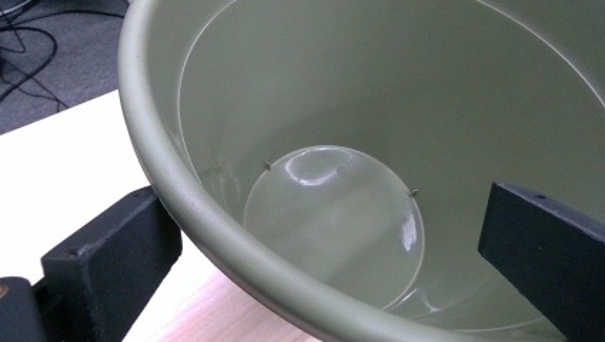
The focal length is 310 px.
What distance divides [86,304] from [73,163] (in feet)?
0.991

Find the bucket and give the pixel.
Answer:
(300, 107)

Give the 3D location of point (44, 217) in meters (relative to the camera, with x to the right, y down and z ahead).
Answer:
(-0.223, 0.040, 0.266)

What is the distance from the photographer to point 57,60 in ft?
4.178

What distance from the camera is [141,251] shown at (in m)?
0.068

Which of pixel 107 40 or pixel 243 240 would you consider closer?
pixel 243 240

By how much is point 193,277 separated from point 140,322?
0.155 feet

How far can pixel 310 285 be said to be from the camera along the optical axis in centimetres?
6.1

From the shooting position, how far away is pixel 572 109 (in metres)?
0.150

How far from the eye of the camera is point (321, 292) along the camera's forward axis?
0.198ft

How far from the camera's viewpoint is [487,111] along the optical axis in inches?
6.76

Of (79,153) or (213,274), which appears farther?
(79,153)

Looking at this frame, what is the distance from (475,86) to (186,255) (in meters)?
0.243

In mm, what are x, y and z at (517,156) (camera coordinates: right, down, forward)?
(114, -8, 163)

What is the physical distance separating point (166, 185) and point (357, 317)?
4.9cm

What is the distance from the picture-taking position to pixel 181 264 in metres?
0.254

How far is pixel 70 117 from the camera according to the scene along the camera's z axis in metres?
0.320

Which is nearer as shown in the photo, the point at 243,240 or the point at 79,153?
the point at 243,240
